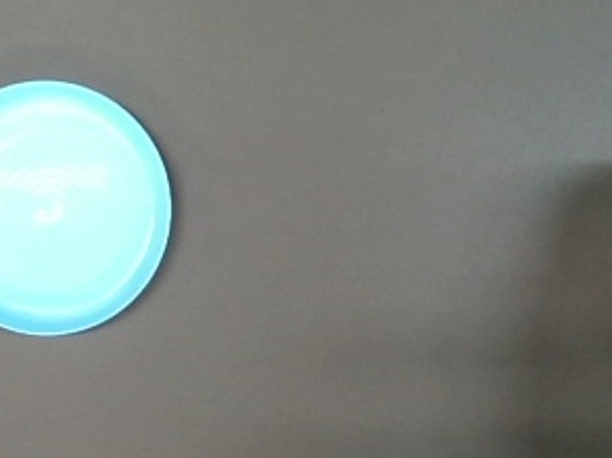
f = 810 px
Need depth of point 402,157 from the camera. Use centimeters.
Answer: Looks like 63 cm.
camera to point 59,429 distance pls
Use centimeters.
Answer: It's roughly 59 cm from the lens.
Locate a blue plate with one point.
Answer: 46,208
